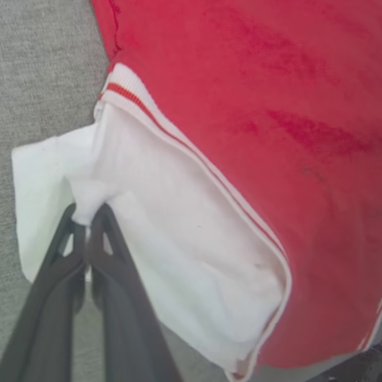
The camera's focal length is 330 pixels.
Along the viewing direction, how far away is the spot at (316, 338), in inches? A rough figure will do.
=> About 7 inches.
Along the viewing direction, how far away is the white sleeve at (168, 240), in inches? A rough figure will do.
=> The depth is 5 inches.
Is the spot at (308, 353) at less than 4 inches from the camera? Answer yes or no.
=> No
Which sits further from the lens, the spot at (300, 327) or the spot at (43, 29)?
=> Farther: the spot at (300, 327)
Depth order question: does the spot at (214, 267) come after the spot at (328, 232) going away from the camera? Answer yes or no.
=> No
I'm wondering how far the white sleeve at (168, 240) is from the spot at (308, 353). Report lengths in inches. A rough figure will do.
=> 4 inches
